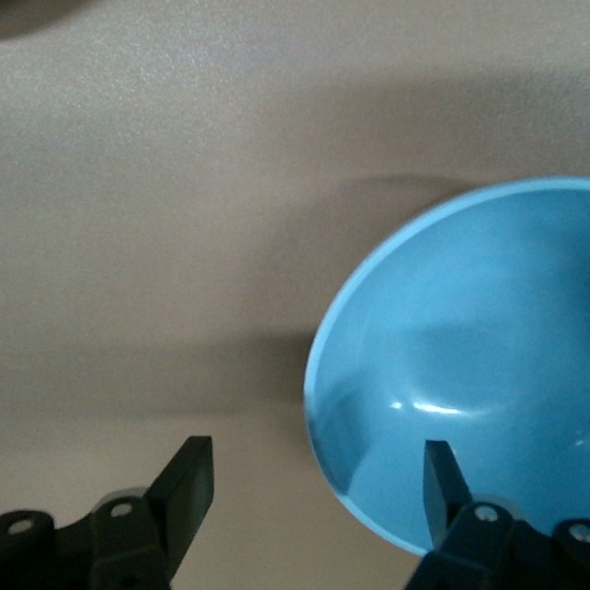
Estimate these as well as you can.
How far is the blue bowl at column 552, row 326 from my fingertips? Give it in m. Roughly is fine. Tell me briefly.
approx 0.11 m
